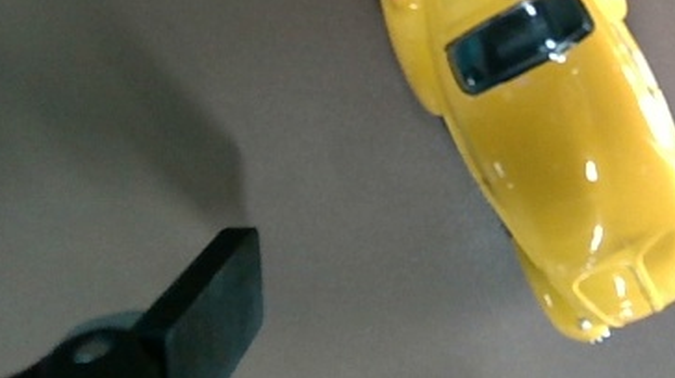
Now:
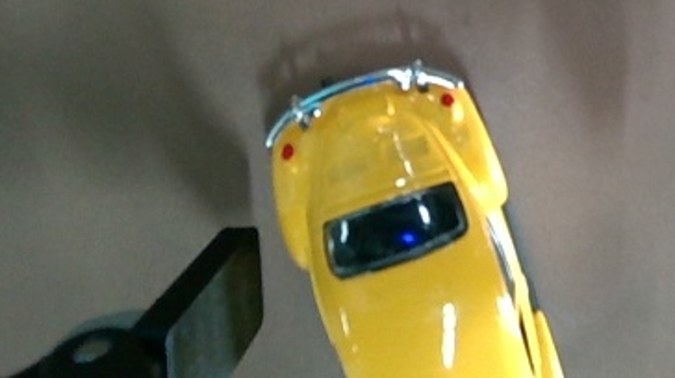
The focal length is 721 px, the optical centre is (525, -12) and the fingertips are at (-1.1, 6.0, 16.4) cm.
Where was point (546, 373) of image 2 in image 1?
out of view
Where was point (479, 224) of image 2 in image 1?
[605, 24]
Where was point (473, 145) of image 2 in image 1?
out of view
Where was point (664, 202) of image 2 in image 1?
out of view
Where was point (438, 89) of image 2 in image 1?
out of view
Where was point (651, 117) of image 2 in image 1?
out of view
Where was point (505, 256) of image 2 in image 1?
[637, 62]
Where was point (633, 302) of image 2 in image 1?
out of view
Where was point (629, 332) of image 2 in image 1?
out of view
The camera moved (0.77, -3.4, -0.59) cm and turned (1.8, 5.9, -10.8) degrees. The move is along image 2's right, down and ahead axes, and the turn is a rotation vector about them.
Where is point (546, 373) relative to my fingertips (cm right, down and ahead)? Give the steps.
In image 1: out of view, so can't triangulate
Depth by eye ≈ 16.3 cm
Right of the camera = (x - centre x) · depth / focal length = (546 - 525) · 16.3 / 721 = 0.5 cm
Down from the camera = (y - centre y) · depth / focal length = (373 - (-12)) · 16.3 / 721 = 8.7 cm
From the fingertips = (right, down, depth) - fingertips = (0.5, 8.7, 16.3) - (-1.1, 6.0, 16.4) = (1.6, 2.7, -0.1) cm
Is that point where the fingertips would close? no
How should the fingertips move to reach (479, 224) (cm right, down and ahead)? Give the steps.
In image 1: (605, 24)
Lens distortion: small
With the camera's turn undone = (605, 24) rotated by (-1.8, -5.9, 10.8) degrees = (521, 54)
Shift in y = 54 - 224 = -170 px
Pixels from centre = 54 - (-12) = 66 px
Depth = (focal length · move down - pixels from centre · move ahead) / shift = (721 · (-3.4) - 66 · (-0.59)) / (-170) = (-2451.4 - (-38.94)) / (-170) = -2412.46 / (-170) = 14.2 cm
Right of the camera = (x - centre x) · depth / focal length = (479 - 525) · 14.2 / 721 = -0.9 cm
Down from the camera = (y - centre y) · depth / focal length = (224 - (-12)) · 14.2 / 721 = 4.6 cm
From the fingertips = (right, down, depth) - fingertips = (-0.9, 4.6, 14.2) - (-1.1, 6.0, 16.4) = (0.2, -1.4, -2.2) cm
Is that point where the fingertips would close? maybe
